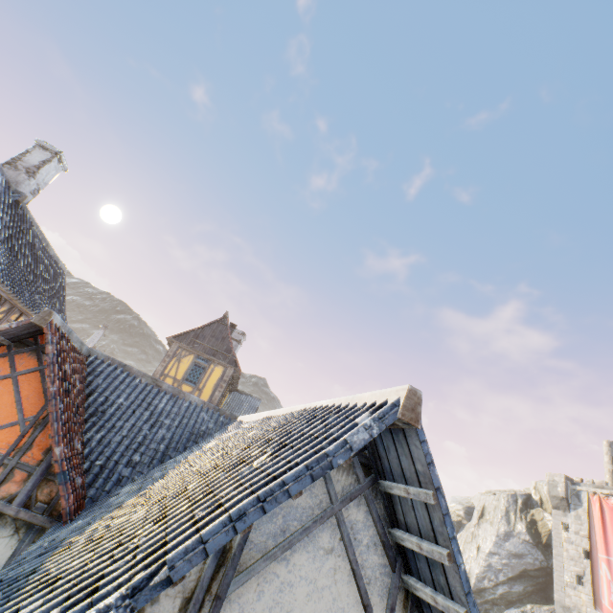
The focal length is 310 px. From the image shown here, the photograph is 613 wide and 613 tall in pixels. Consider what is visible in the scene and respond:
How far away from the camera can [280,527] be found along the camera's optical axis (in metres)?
2.76

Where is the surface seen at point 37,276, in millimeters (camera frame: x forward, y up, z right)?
(11539, 1136, -10115)

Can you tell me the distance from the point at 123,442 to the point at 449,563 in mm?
7150

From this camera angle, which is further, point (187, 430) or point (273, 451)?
point (187, 430)

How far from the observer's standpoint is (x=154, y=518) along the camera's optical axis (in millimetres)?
2818

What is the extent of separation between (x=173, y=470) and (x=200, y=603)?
133 inches

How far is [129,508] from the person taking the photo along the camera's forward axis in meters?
3.91

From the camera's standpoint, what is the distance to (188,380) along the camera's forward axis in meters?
18.3

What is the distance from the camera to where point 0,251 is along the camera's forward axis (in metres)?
8.54

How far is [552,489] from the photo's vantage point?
27922 mm

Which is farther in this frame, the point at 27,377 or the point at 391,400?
the point at 27,377

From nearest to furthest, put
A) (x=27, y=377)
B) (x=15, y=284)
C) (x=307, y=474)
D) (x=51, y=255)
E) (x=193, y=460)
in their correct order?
(x=307, y=474)
(x=193, y=460)
(x=27, y=377)
(x=15, y=284)
(x=51, y=255)

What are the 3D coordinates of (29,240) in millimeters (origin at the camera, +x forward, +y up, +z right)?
(11094, 2375, -10036)

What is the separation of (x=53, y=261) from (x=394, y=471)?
16497mm

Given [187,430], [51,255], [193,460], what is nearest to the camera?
[193,460]

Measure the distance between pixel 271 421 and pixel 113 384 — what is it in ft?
17.6

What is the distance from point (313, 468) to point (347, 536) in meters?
1.28

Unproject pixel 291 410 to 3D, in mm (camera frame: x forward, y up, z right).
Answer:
(5258, -1783, -255)

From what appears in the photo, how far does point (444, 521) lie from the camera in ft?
8.27

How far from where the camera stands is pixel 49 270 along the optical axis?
13.0 metres

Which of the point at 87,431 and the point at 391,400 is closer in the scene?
the point at 391,400

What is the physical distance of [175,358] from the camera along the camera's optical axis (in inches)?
736

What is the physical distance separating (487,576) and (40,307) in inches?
1618
